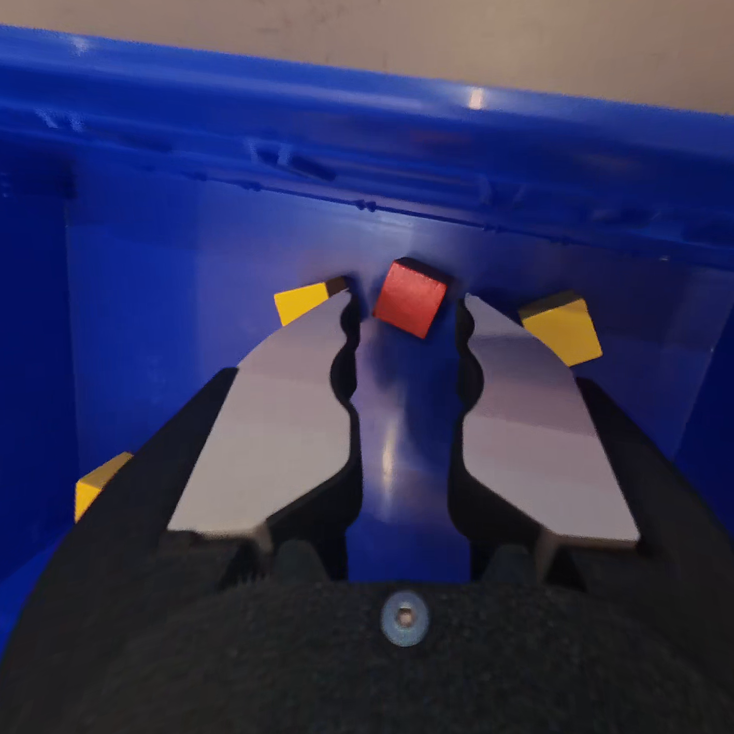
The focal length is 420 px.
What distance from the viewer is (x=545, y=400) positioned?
84mm

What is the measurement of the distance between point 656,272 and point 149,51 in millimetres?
147

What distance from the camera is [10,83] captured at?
2.88 inches

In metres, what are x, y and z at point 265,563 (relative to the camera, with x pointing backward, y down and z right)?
(-0.070, 0.030, -0.015)

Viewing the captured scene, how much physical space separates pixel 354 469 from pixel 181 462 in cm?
3.0

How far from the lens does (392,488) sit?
187 millimetres

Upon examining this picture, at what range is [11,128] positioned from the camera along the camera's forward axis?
0.122 metres

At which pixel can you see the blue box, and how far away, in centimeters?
[450,134], 5.3 centimeters

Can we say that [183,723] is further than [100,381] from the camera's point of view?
No

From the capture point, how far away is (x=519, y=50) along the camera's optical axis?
0.403 ft

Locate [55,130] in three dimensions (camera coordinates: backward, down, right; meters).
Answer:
(-0.112, -0.062, -0.079)

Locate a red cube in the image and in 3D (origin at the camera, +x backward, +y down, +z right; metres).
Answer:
(410,302), at (-0.136, -0.022, 0.016)

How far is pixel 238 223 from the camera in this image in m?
0.167

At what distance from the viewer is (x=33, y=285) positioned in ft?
0.613

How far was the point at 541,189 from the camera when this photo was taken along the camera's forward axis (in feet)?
0.226

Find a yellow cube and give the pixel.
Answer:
(302,301)

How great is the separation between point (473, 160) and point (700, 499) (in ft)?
0.217

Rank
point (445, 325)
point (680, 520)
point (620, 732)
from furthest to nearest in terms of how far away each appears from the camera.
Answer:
point (445, 325) > point (680, 520) > point (620, 732)

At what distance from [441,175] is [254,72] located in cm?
3.6

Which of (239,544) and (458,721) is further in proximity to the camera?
(239,544)
